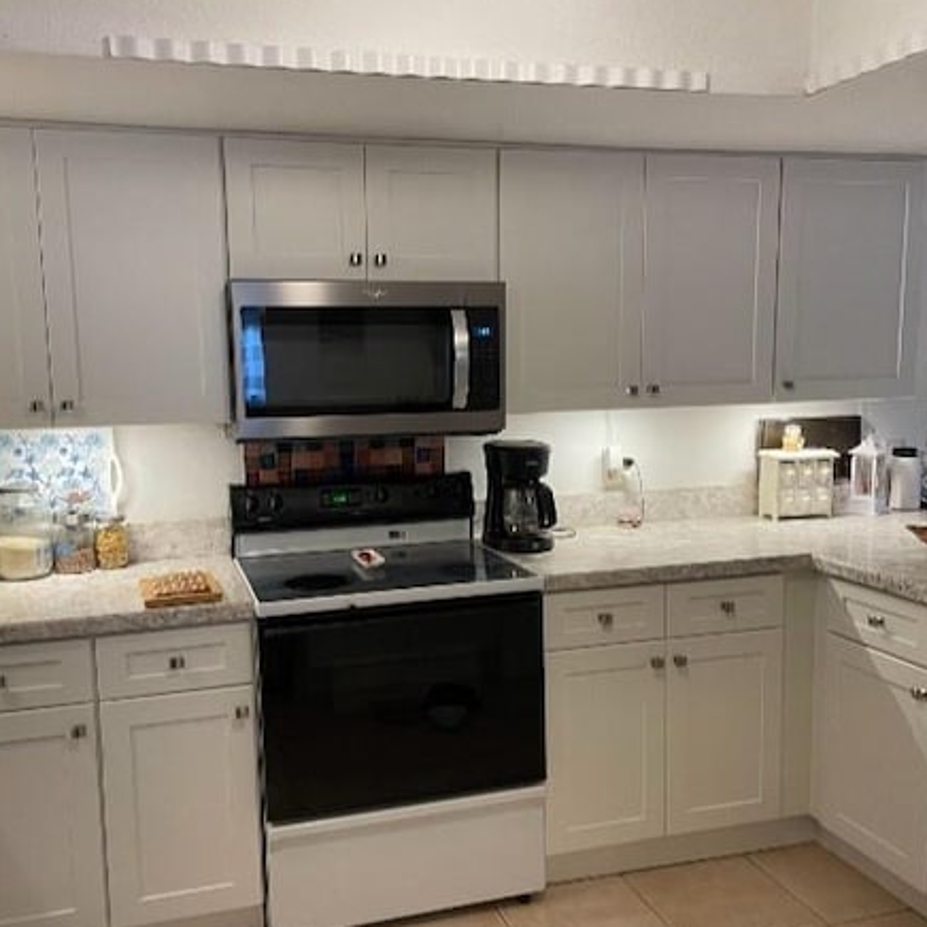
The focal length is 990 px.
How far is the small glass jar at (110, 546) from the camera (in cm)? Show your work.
Edge pixels: (112, 517), (112, 570)
Actual size ~ 15.1 cm
Size in the image = 570 - 517 = 53 px
Depth = focal length * actual size / size in the image = 990 * 15.1 / 53 = 282.1 cm
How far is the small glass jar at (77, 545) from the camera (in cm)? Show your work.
Edge pixels: (76, 510), (75, 573)
Actual size ~ 17.6 cm
Size in the image = sqrt((76 - 75)**2 + (573 - 510)**2) = 63 px
Depth = focal length * actual size / size in the image = 990 * 17.6 / 63 = 276.6 cm
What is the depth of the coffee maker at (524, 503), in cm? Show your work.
Edge pixels: (520, 439), (519, 553)
Actual size ~ 33.7 cm
Size in the image = sqrt((520 - 519)**2 + (553 - 439)**2) = 114 px
Depth = focal length * actual size / size in the image = 990 * 33.7 / 114 = 292.7 cm
